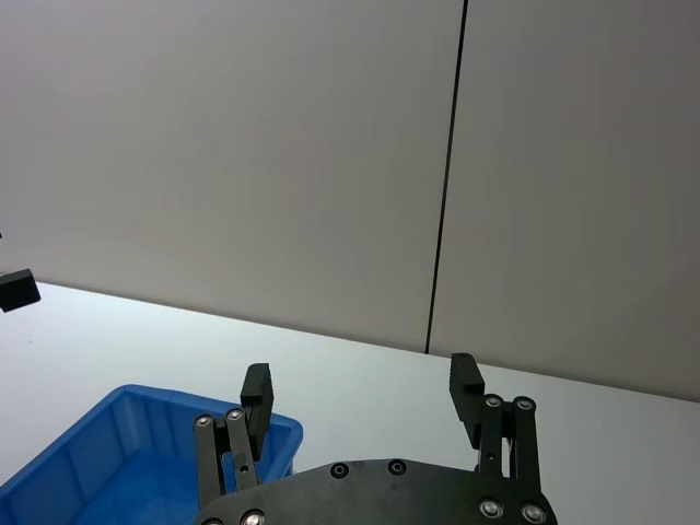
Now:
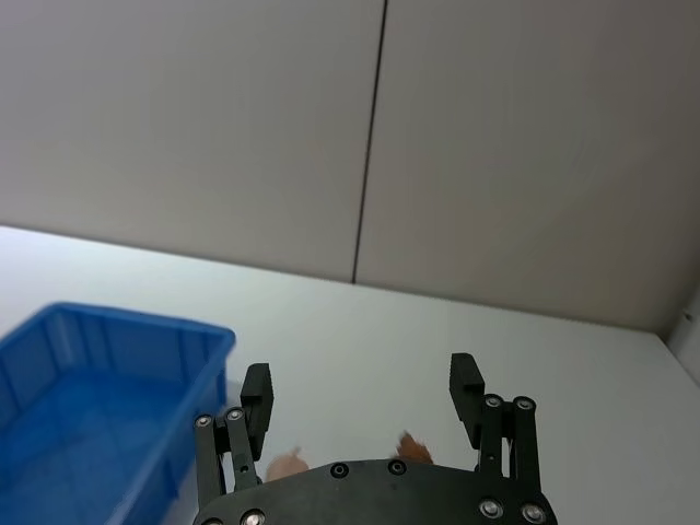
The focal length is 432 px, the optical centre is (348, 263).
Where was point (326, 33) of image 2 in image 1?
[396, 98]
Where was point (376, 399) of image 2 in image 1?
hidden
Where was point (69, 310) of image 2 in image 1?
[136, 393]
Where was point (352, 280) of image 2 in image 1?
[425, 350]
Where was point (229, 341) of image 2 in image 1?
[296, 437]
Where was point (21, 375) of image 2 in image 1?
[87, 465]
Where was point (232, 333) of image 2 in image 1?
[299, 425]
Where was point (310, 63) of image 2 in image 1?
[379, 129]
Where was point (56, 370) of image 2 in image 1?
[122, 456]
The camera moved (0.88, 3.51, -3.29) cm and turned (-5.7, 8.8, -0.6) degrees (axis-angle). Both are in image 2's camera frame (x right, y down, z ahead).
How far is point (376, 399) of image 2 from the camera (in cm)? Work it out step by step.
Same point in image 1: hidden, so can't triangulate
Depth ~ 43.0 cm
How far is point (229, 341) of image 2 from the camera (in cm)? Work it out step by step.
Same point in image 1: (296, 437)
Lens distortion: small
With the camera's turn undone = (296, 437) rotated by (5.7, -8.8, 0.6) degrees = (228, 392)
Disparity in y = 392 - 341 = 51 px
Pixels from centre = 392 - 263 = 129 px
Depth = (focal length * move down - pixels from centre * move ahead) / disparity = (432 * 3.51 - 129 * (-3.29)) / 51 = (1516.32 - (-424.41)) / 51 = 1940.73 / 51 = 38.1 cm
